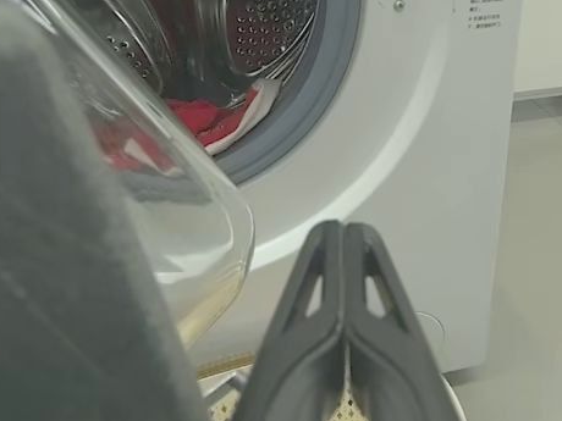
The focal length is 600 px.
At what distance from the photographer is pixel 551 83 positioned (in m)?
1.155

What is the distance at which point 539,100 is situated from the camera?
126.7 cm

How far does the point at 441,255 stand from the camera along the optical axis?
0.550m

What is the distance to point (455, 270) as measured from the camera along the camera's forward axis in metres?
0.564

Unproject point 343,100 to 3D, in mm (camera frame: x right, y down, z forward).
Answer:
(51, -86, 467)

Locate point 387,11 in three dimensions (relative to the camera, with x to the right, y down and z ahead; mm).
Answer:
(80, -148, 434)

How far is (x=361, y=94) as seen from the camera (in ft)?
1.528

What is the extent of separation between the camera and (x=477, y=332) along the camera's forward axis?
0.621m

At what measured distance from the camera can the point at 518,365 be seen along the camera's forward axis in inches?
26.94

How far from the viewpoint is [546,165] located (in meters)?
1.048

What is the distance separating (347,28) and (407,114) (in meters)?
0.088

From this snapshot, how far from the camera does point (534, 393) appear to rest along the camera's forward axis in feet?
2.134

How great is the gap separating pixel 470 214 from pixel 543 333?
28.9cm

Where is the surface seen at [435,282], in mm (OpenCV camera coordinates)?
(149, 70, 568)
